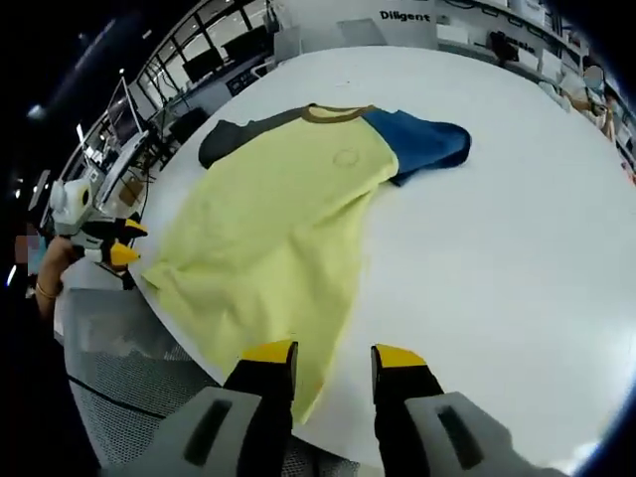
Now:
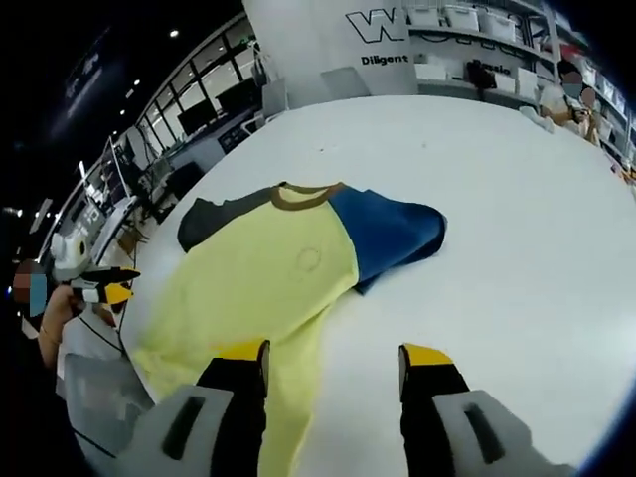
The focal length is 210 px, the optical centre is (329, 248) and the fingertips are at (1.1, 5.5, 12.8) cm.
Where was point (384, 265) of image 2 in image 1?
[419, 164]
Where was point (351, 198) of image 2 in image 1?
[383, 115]
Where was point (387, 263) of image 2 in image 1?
[421, 163]
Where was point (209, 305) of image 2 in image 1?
[235, 206]
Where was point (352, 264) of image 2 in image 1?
[392, 156]
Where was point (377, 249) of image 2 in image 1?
[412, 152]
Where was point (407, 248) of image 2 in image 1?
[440, 153]
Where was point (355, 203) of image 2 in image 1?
[387, 119]
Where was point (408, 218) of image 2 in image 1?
[439, 131]
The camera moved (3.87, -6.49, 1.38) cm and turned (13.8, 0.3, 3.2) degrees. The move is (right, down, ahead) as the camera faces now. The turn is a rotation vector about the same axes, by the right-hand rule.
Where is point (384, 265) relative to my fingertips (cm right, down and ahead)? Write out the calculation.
Match in image 1: (419, 164)
Lens distortion: too large to triangulate
Depth by eye ≈ 20.4 cm
Right of the camera ≈ 5.5 cm
Down from the camera ≈ 1.7 cm
From the fingertips = (right, down, depth) − fingertips = (5.5, 1.7, 20.4) − (1.1, 5.5, 12.8) = (4.4, -3.8, 7.6) cm
Between the fingers? no
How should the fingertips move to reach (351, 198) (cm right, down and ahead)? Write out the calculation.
Match in image 1: (383, 115)
Lens distortion: too large to triangulate
Depth by eye ≈ 28.9 cm
Right of the camera ≈ 3.0 cm
Down from the camera ≈ -7.1 cm
From the fingertips = (right, down, depth) − fingertips = (3.0, -7.1, 28.9) − (1.1, 5.5, 12.8) = (1.9, -12.6, 16.1) cm
Between the fingers? no
